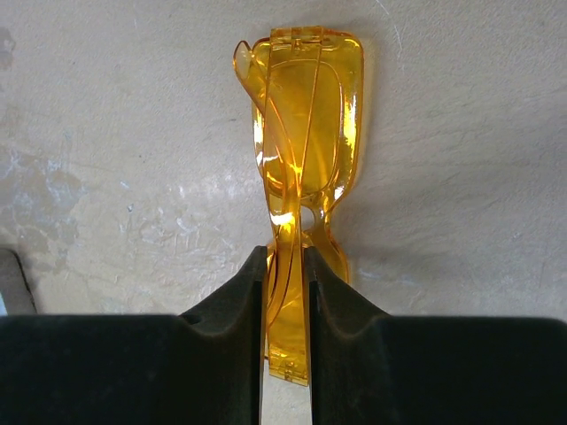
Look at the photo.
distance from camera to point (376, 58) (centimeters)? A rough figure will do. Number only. 13
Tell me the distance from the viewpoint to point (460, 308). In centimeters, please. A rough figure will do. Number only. 15
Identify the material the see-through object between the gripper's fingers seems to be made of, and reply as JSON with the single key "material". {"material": "plastic"}
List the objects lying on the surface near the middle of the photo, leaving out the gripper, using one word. Sunglasses
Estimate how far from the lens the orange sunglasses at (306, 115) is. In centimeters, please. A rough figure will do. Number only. 13
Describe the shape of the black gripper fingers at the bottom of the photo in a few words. Wide at the base, tapering to narrow tips
